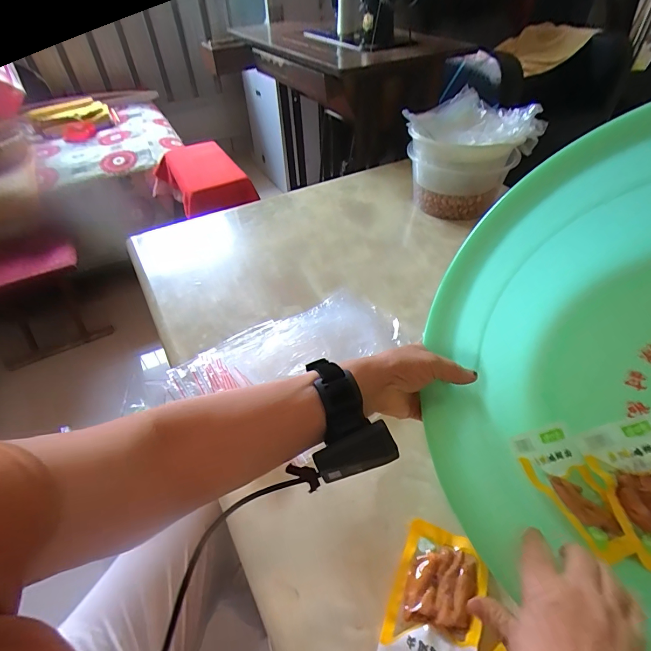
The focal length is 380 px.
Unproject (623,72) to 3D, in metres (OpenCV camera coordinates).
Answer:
(1.519, -1.289, 1.956)

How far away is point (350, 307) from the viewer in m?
0.656

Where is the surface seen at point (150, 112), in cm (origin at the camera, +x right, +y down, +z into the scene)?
(-75.8, -92.1, 165.9)

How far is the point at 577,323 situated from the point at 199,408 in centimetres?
45.9

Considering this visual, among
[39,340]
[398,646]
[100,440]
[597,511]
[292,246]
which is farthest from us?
[39,340]

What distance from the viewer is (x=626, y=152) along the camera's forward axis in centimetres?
35.8

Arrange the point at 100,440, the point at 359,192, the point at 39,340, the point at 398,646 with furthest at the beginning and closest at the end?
the point at 39,340 → the point at 359,192 → the point at 398,646 → the point at 100,440

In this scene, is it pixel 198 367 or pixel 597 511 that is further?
pixel 198 367

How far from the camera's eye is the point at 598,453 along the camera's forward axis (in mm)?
441

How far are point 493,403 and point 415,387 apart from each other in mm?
130

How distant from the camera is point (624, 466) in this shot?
0.424 meters

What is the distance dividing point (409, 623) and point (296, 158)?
6.833 feet

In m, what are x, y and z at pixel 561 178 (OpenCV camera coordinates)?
(0.231, -0.144, 0.376)

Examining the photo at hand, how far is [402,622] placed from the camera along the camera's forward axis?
35.8 cm

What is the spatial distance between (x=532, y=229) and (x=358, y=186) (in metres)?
0.728

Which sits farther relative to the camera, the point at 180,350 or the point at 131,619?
the point at 180,350

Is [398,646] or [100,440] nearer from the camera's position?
[100,440]

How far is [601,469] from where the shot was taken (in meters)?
0.428

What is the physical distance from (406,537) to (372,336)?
285 mm

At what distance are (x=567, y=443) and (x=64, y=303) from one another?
1.508 metres

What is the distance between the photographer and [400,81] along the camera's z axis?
1.146m

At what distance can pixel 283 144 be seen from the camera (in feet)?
7.179

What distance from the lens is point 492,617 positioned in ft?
1.009
